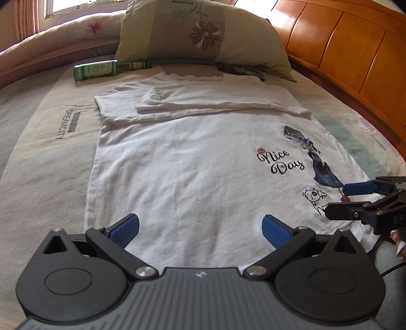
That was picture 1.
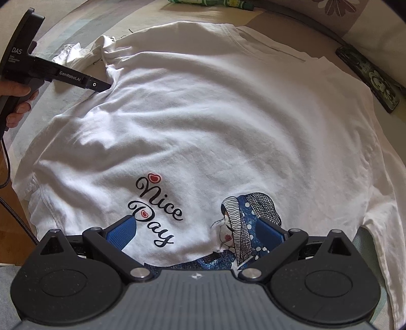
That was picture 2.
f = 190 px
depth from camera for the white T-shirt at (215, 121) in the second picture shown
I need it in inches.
8.5 in.
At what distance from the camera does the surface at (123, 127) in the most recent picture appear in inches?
9.3 in.
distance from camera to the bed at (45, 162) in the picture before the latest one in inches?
8.0 in.
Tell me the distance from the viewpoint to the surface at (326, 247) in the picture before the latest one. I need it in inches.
2.5 in.
